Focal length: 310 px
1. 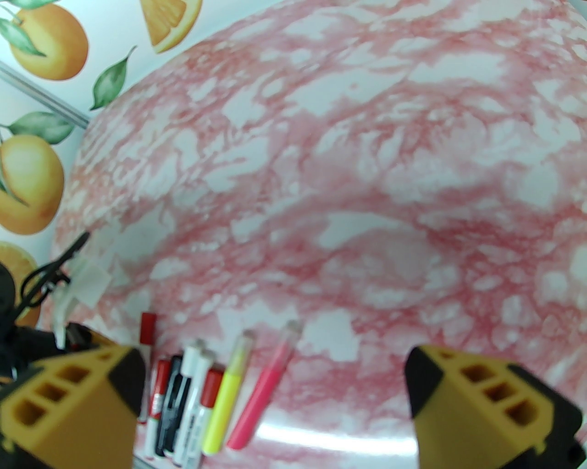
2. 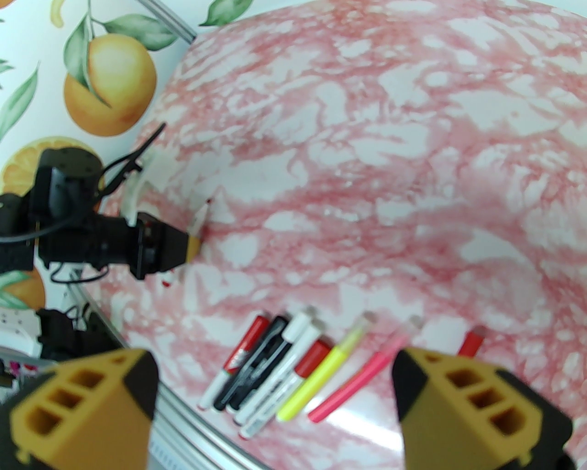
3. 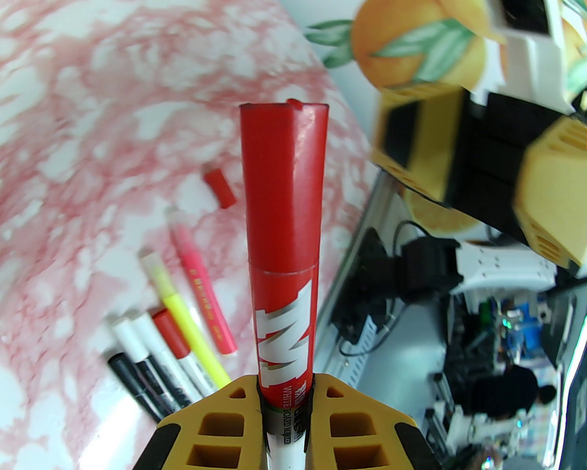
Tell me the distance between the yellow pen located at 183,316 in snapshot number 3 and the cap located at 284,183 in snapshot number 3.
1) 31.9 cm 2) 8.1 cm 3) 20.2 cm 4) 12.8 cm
3
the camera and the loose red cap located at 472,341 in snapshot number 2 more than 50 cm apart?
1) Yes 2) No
2
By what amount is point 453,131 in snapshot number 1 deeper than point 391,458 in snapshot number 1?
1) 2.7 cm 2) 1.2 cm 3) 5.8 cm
3
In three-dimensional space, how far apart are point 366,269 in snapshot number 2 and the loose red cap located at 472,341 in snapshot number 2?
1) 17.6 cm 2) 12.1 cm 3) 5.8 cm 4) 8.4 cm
2
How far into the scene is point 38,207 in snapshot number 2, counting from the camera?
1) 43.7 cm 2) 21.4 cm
2
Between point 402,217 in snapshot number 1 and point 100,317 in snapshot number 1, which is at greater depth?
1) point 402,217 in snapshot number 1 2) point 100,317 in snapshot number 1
2
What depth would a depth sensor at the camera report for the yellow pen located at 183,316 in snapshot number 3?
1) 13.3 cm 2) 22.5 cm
2
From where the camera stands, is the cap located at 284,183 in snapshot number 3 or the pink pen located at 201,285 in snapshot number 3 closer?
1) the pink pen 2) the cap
2
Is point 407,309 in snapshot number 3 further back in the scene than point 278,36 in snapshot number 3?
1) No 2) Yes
2
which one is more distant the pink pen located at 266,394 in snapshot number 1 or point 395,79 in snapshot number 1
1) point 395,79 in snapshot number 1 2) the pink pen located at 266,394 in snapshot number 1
1
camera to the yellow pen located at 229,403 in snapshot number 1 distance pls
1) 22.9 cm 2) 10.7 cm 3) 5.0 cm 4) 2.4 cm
1
